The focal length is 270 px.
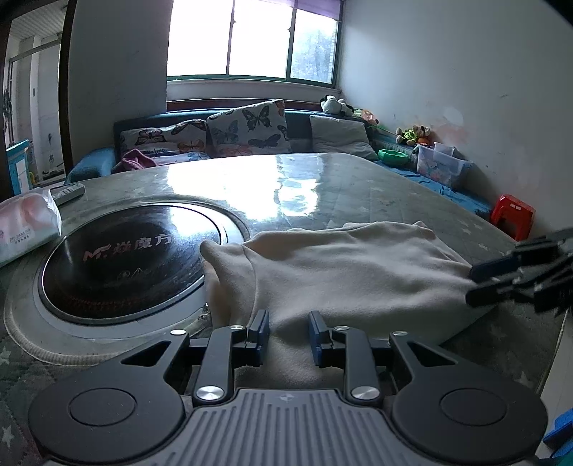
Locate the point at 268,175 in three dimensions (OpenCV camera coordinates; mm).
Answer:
(-39, -147, 502)

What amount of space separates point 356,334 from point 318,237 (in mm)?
158

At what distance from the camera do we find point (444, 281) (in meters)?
0.210

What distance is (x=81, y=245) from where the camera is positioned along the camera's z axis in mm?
257

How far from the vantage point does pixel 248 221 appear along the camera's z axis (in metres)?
0.330

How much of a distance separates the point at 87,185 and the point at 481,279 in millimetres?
675

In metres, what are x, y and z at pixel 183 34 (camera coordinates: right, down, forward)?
(-1.008, -2.077, 1.761)

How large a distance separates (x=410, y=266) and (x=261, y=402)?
21.2 centimetres

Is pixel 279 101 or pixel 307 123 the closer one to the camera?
pixel 279 101

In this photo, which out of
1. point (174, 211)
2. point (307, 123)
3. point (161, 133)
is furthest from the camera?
point (307, 123)

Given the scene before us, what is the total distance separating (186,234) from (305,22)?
10.429ft

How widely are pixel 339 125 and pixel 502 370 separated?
2270 millimetres

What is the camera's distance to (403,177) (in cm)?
61.5

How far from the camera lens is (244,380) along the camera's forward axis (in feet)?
0.440

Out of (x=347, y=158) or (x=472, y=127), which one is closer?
(x=347, y=158)

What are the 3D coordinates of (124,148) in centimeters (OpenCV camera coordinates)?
(-105.5, -65.9, 137.8)

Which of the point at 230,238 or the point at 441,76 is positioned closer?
the point at 230,238

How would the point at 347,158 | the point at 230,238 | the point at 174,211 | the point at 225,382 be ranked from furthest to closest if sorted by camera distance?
the point at 347,158
the point at 174,211
the point at 230,238
the point at 225,382

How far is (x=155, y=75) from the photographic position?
1401mm

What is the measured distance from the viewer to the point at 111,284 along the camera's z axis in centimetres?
21.3

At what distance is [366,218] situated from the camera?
0.373 m

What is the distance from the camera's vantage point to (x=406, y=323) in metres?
0.167

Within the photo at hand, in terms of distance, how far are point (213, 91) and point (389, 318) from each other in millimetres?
2659
